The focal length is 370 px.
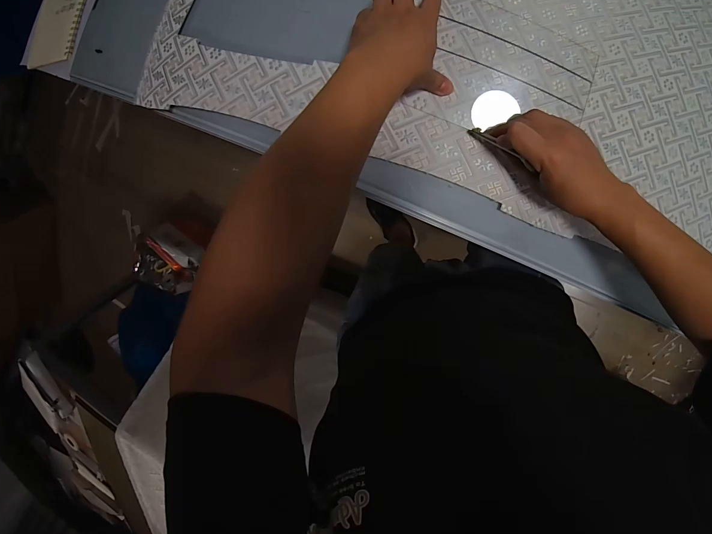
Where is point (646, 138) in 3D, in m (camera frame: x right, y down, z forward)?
(0.360, -0.166, 0.338)

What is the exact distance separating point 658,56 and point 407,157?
0.369 metres

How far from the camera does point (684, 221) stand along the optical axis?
357mm

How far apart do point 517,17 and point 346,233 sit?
1211mm

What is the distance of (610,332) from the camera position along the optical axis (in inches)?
53.93

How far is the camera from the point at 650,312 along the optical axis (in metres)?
0.405

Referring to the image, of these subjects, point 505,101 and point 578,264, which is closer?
point 578,264

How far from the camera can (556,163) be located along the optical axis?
0.940 ft

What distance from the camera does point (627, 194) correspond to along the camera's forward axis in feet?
0.938

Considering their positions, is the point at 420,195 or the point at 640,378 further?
the point at 640,378

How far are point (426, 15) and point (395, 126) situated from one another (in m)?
0.135

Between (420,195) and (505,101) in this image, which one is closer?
(420,195)

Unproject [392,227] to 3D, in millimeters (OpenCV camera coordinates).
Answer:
(128, -140, 1312)

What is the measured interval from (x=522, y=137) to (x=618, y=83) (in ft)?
0.648

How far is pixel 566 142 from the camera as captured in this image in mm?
288

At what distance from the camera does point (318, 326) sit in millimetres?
1281

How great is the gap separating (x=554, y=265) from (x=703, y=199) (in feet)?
0.853

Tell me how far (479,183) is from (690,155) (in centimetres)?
31.3

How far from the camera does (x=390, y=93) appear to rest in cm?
25.7

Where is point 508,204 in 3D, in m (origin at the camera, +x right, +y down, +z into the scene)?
(0.181, -0.076, 0.408)

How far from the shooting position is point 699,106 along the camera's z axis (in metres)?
0.297
